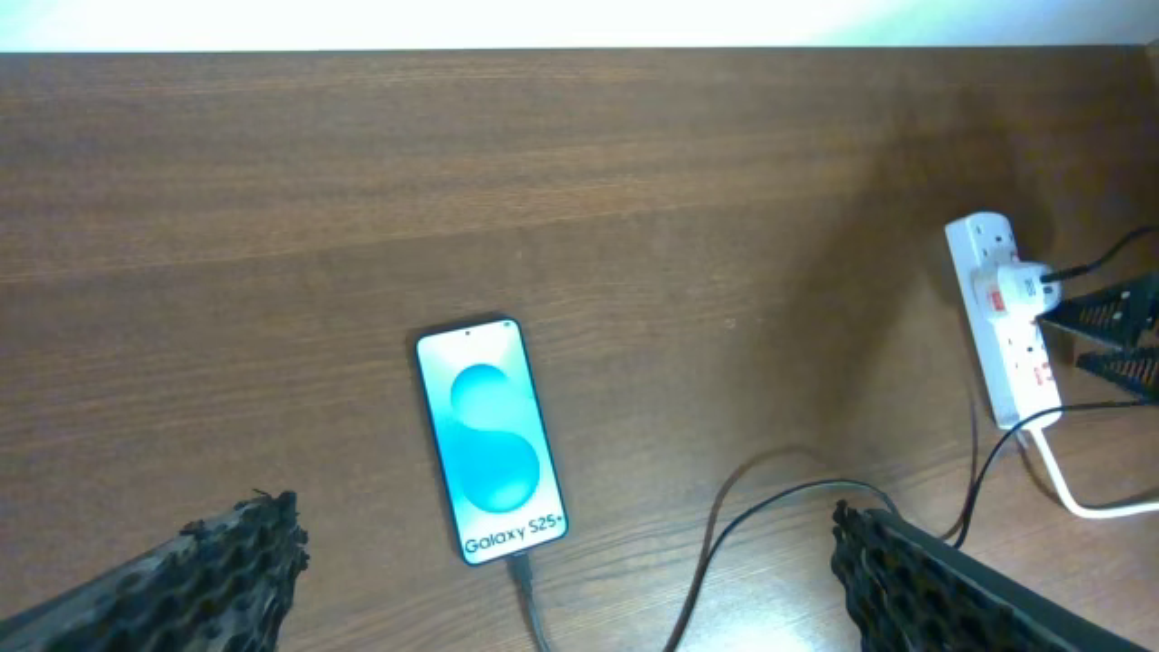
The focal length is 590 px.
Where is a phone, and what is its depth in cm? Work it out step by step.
Pixel: (500, 479)
Edges: (463, 326), (518, 552)
Apparent size = sqrt((518 - 463)^2 + (552 - 326)^2) = 233 px
Physical size ≈ 15.9 cm
Distance = focal length * physical size / apparent size = 590 * 15.9 / 233 = 40.3 cm
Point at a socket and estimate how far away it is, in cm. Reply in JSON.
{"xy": [980, 236], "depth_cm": 55.7}
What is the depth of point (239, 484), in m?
0.365
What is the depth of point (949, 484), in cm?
52.8
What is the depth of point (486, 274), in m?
0.435
